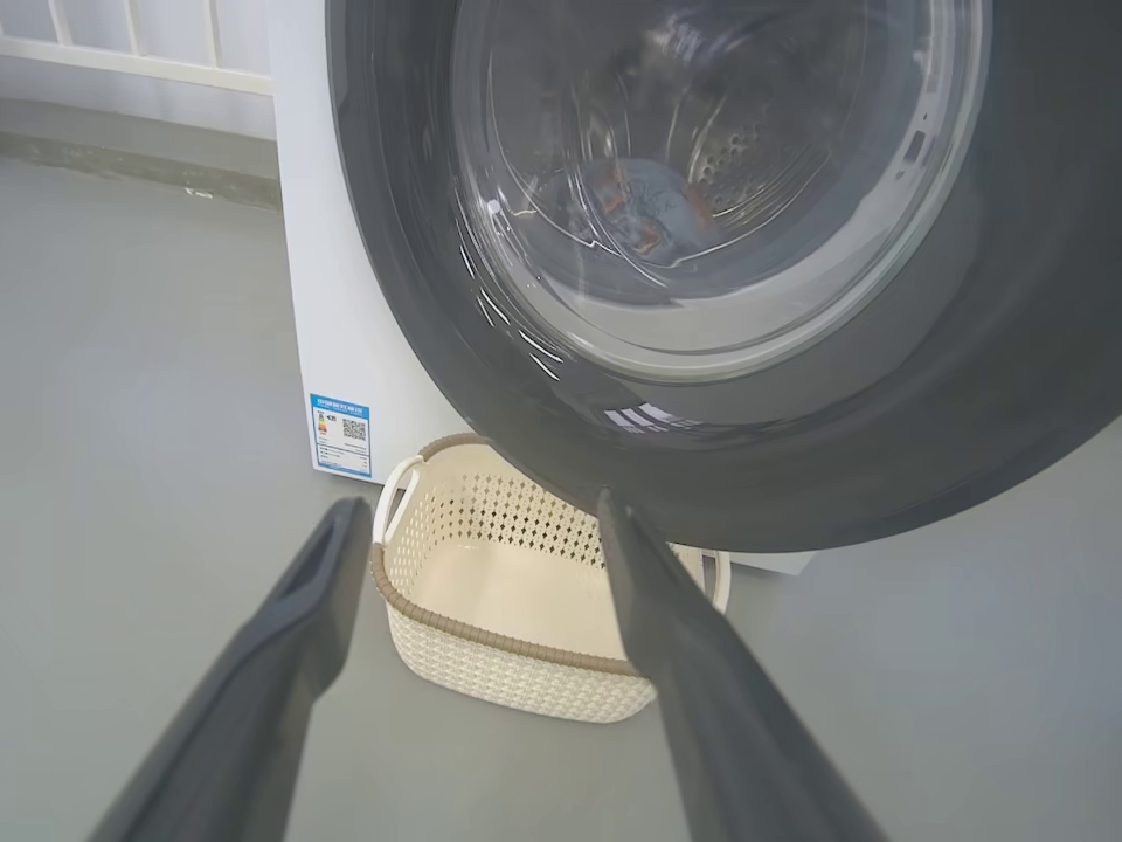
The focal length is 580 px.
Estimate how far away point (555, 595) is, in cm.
60.8
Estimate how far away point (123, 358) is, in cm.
78.9
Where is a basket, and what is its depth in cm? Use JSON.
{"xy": [487, 563], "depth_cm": 62.5}
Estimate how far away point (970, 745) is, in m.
0.53
